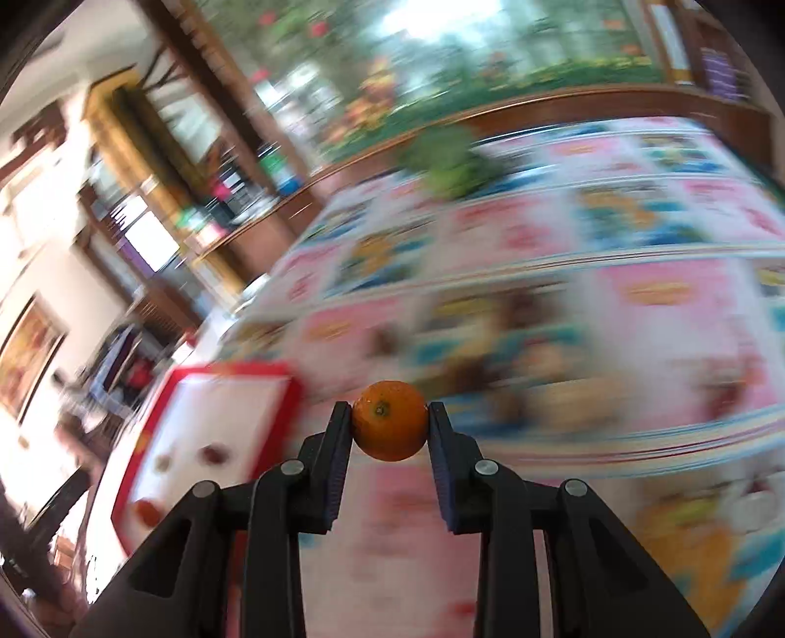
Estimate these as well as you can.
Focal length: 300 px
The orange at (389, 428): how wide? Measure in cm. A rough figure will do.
3 centimetres
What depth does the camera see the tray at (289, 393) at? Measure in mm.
230 millimetres
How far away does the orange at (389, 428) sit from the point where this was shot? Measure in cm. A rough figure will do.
10 centimetres
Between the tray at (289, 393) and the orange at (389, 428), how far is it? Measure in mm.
152 millimetres
